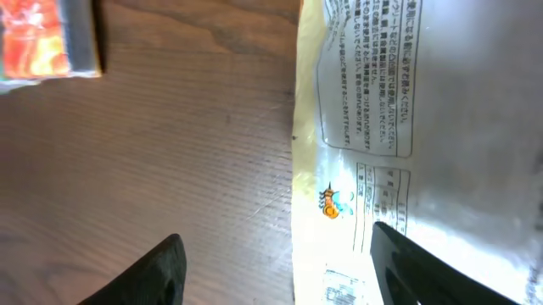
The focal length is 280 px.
Where along the depth axis is pixel (519, 261), counting from the camera (mm)? Number only.
87
quick q: pixel (439, 196) farther from cam than pixel (17, 19)? (Y/N)
N
When you look at this picture and think about how far things are from the camera, which would you say is nearer, pixel (154, 263) or pixel (288, 163)?
pixel (154, 263)
Has pixel (268, 286) got more than 73 mm of space between it and the camera? (Y/N)
Y
Between pixel (17, 19) and pixel (288, 163), what's the distance (mm)? Number only.
175
Find the distance between pixel (160, 85) and the camera. Answer in mm. Number only.
169
Tell me how far it is between pixel (268, 286) and pixel (519, 261). Answer in mm. Number only.
127
